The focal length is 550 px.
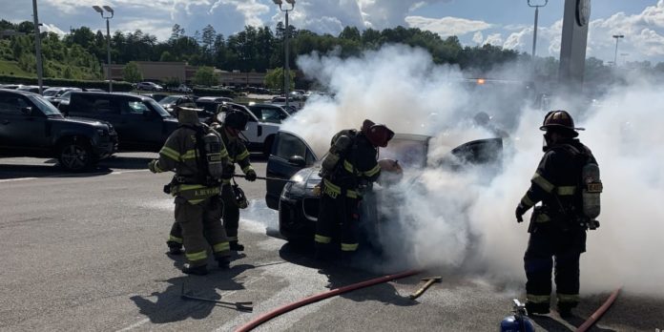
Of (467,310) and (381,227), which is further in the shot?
(381,227)

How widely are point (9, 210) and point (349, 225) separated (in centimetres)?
579

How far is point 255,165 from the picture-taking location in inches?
628

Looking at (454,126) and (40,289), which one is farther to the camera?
(454,126)

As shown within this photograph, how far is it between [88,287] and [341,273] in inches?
98.8

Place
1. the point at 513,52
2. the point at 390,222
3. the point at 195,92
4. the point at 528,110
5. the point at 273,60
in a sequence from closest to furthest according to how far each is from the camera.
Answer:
the point at 390,222 < the point at 528,110 < the point at 513,52 < the point at 273,60 < the point at 195,92

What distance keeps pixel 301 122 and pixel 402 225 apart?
408 centimetres

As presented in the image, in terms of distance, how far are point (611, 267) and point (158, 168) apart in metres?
4.81

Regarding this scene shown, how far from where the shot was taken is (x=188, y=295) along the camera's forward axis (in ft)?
16.6

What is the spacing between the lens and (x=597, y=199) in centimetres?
458

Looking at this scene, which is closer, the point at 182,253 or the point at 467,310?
the point at 467,310

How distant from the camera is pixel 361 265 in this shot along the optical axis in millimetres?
6207

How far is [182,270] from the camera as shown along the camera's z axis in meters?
5.85

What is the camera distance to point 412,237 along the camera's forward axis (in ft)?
20.3

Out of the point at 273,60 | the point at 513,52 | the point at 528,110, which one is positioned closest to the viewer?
the point at 528,110

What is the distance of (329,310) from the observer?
15.8ft

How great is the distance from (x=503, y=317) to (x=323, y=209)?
2206 mm

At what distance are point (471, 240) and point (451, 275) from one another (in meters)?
0.54

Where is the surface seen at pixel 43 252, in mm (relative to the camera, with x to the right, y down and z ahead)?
(-3296, 986, 6293)

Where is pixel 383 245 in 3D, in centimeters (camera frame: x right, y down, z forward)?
(59, 90, 623)

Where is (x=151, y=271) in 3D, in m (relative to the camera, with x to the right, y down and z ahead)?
(-1.90, 1.11, 5.79)

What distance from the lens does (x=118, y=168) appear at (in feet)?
47.1

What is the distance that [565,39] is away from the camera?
65.5 feet
